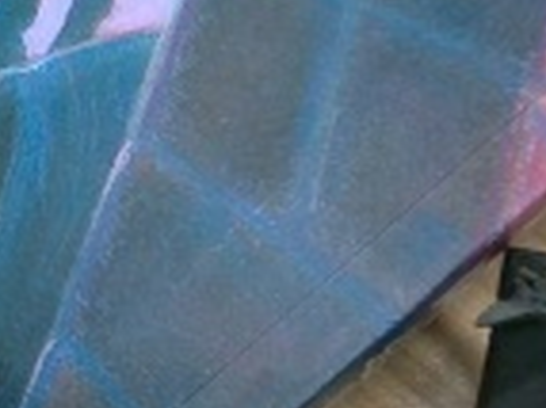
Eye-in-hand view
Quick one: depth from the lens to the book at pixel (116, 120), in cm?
10.0 centimetres
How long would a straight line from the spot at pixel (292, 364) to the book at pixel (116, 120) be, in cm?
3.6 centimetres
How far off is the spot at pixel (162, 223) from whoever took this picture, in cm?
9.6 centimetres
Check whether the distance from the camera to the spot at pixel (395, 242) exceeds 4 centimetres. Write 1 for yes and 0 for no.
1
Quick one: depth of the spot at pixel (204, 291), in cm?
9.3 centimetres
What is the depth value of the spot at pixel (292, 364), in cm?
8.9 centimetres
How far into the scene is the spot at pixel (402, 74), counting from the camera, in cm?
10.1 centimetres
